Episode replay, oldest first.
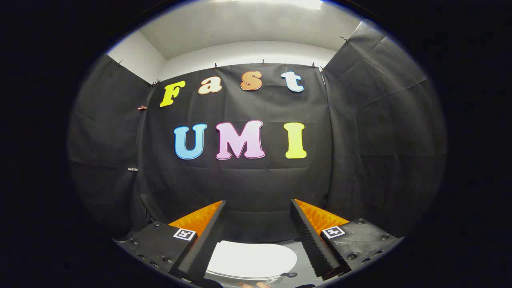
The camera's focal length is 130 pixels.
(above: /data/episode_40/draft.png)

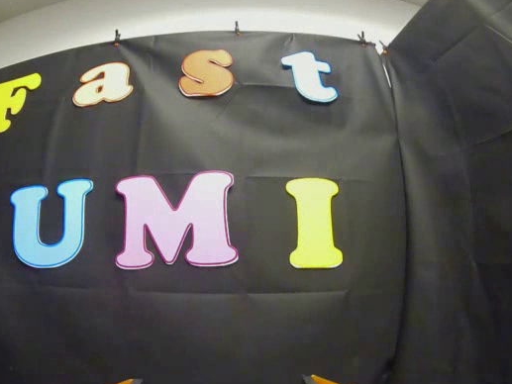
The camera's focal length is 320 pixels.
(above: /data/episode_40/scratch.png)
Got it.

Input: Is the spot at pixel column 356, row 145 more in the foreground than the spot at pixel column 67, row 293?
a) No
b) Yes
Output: a
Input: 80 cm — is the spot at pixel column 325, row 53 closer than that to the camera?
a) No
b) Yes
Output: a
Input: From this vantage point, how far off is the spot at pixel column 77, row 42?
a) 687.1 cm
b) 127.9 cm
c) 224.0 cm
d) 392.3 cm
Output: b
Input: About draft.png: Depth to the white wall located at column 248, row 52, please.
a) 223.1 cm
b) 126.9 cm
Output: b
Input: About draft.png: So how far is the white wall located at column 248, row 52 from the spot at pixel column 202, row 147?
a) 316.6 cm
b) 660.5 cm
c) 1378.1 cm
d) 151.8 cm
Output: d
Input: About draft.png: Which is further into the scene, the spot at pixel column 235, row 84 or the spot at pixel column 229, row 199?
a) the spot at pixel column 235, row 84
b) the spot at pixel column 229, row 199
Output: a
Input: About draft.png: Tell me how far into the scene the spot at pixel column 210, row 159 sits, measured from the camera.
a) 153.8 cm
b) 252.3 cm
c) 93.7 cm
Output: c
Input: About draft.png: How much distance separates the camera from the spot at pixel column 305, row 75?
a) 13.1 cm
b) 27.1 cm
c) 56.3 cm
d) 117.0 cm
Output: d
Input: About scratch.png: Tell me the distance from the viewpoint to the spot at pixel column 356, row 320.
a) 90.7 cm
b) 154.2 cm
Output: a
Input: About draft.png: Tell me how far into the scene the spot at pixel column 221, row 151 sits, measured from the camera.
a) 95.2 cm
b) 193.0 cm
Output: a
